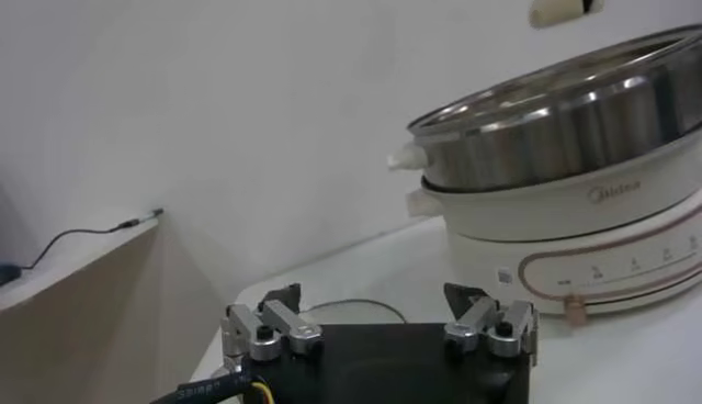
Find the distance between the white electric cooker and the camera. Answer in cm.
The camera is 30cm from the white electric cooker.
